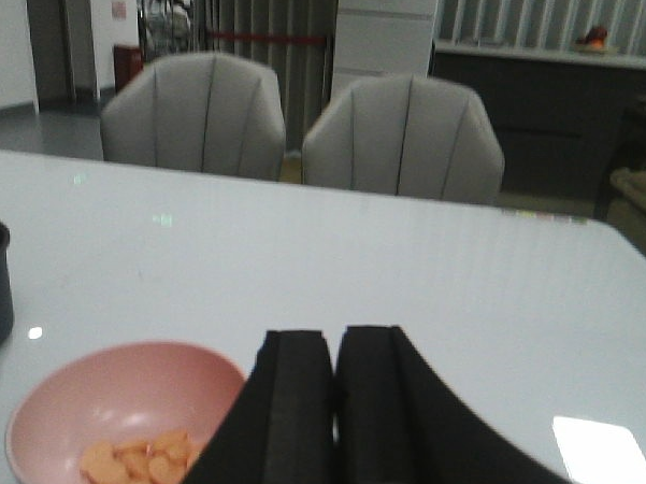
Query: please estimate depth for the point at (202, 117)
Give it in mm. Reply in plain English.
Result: 1388 millimetres, roughly.
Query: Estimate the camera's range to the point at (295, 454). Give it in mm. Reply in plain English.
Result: Around 81 millimetres.
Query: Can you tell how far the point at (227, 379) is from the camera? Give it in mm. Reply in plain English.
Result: Depth: 367 millimetres.
